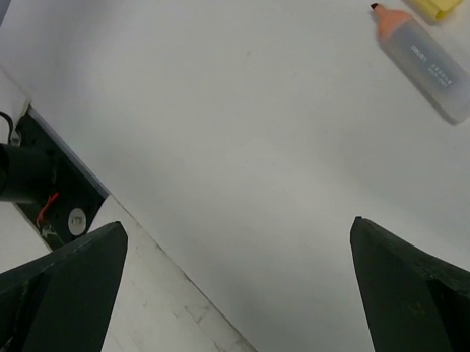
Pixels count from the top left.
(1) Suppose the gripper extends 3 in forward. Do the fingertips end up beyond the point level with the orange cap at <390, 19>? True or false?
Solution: False.
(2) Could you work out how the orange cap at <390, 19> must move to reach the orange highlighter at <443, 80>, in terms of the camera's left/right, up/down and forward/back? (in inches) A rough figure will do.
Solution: Right: 1 in, then down: 2 in, then back: 1 in.
